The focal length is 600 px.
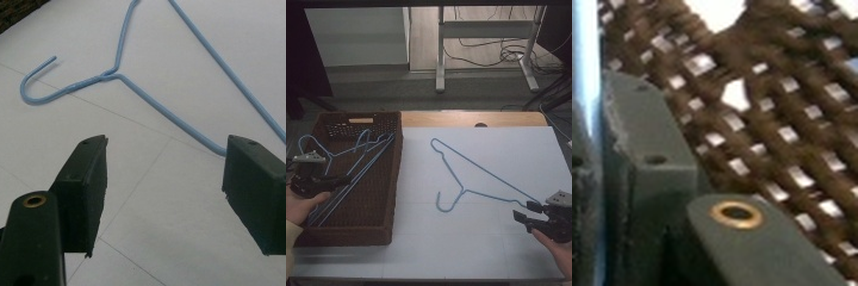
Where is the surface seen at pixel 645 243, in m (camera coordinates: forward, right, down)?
(0.087, -0.010, 0.014)

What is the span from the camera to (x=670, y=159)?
88 mm

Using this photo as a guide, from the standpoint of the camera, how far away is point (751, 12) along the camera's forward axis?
19.7 cm

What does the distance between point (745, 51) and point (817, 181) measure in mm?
47

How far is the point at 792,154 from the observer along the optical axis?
207 millimetres

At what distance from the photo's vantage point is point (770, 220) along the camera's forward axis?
83mm

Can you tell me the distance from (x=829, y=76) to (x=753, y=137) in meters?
0.034

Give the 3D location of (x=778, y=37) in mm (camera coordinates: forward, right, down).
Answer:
(196, 18, -32)

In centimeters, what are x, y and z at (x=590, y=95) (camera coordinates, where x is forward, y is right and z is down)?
(10.8, -2.2, -0.9)

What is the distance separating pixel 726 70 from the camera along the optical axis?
0.691ft

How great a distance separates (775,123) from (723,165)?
27 millimetres

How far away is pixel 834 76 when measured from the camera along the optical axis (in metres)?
0.192

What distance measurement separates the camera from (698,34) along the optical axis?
0.698 ft

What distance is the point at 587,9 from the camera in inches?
4.57

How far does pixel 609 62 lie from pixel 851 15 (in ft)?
0.314

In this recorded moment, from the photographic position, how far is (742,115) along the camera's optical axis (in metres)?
0.213

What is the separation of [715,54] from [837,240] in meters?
0.072
